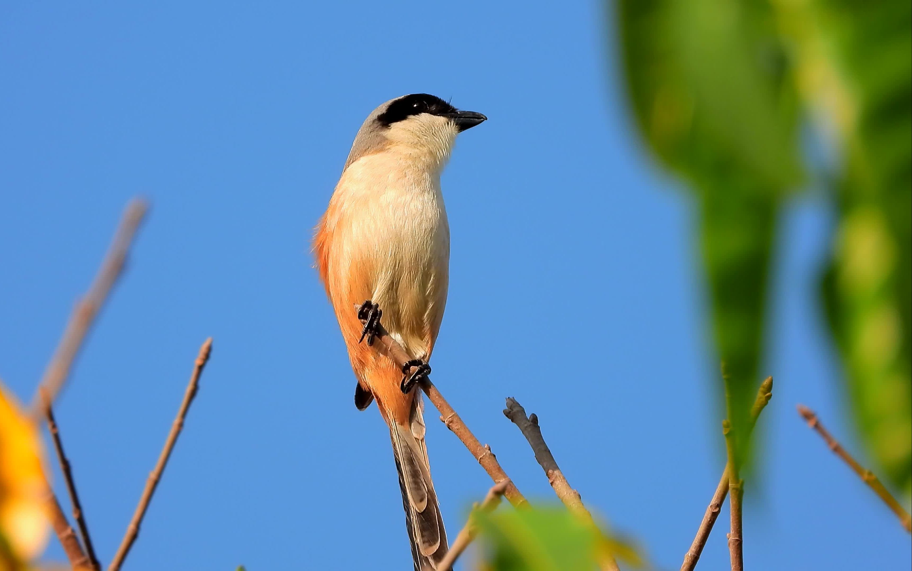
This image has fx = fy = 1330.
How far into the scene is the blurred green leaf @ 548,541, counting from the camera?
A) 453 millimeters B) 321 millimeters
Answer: A
